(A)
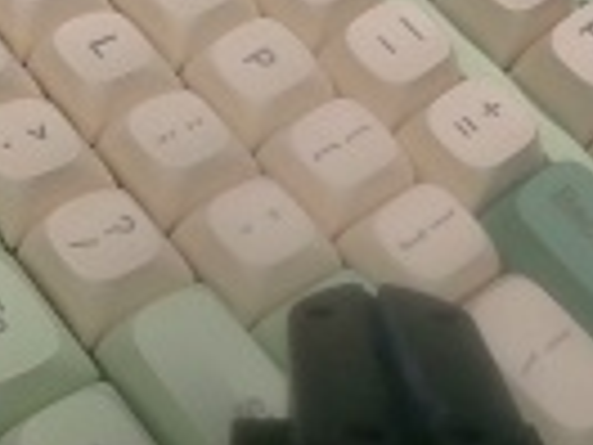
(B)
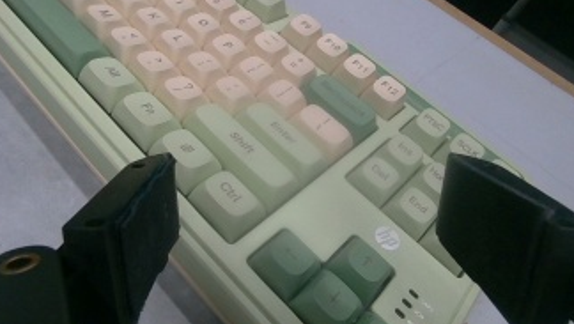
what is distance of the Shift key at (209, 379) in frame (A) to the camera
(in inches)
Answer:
4.7
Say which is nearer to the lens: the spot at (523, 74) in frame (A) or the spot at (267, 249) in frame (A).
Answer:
spot at (267, 249) in frame (A)
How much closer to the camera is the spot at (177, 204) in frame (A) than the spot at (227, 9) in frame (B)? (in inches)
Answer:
2.4
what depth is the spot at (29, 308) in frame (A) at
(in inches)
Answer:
4.8
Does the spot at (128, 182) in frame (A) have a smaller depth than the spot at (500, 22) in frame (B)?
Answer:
yes
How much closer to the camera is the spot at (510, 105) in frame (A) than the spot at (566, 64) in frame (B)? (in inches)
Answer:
49.9
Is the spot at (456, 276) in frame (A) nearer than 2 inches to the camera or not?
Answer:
no
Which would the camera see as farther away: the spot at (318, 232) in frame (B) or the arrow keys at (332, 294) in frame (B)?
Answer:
spot at (318, 232) in frame (B)
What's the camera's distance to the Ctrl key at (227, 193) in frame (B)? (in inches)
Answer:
5.2
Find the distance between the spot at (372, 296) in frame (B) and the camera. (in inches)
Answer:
5.1
